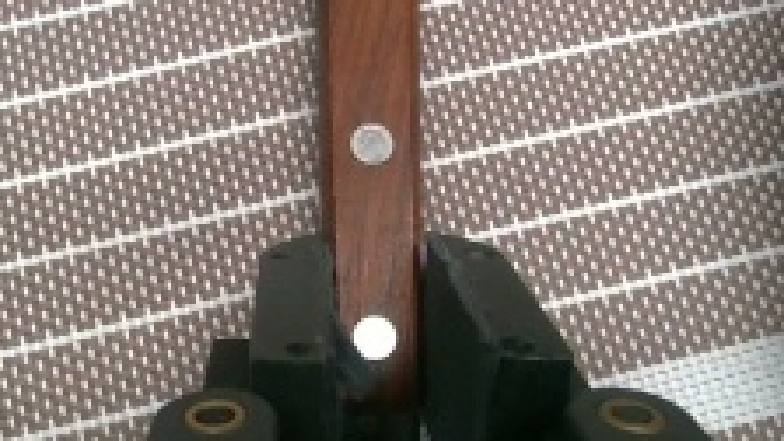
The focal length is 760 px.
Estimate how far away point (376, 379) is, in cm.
9.2
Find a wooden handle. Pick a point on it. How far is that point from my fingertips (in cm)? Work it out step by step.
Where the fingertips would meet: pixel (365, 304), depth ≈ 11.2 cm
Wooden handle: pixel (362, 187), depth ≈ 9.5 cm
Ahead = object depth - fingertip depth = 9.5 - 11.2 = -1.7 cm
Right of the fingertips ≈ -0.2 cm
Down from the fingertips ≈ -1.5 cm
Total distance = sqrt(ahead^2 + right^2 + down^2) = sqrt((-1.7)^2 + (-0.2)^2 + (-1.5)^2) = 2.3 cm
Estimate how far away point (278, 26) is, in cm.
12.0
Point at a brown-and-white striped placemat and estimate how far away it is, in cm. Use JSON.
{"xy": [57, 19], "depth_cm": 12.1}
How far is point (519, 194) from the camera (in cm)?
11.5
